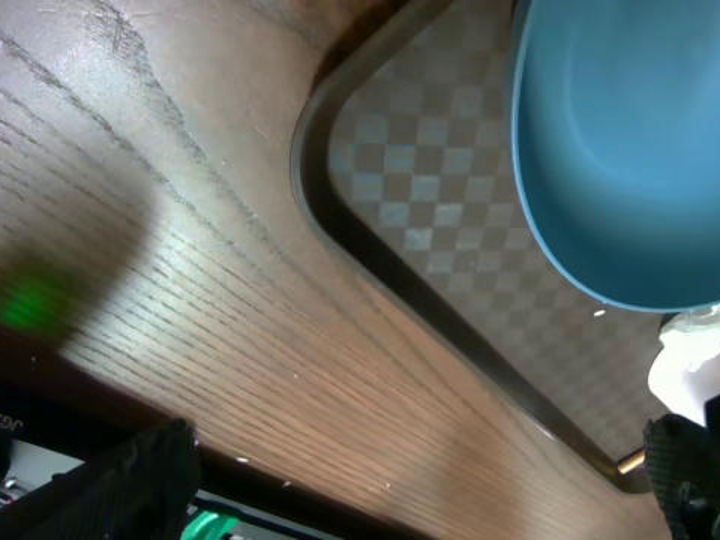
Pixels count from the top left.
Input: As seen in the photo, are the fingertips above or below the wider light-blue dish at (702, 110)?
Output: below
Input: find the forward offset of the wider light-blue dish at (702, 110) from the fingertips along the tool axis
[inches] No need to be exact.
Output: 6 in
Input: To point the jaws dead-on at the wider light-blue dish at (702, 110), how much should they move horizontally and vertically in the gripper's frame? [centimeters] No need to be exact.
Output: right 13 cm; up 4 cm
